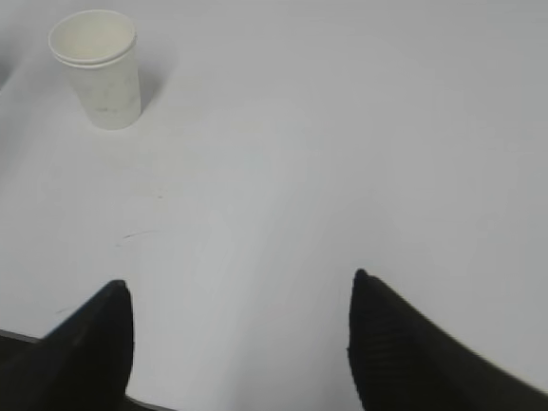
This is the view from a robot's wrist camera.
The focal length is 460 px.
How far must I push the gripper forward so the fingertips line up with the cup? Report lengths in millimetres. 307 millimeters.
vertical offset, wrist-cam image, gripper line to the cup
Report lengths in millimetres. Up: 19 millimeters.
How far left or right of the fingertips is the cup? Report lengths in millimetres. Left: 112 millimeters.
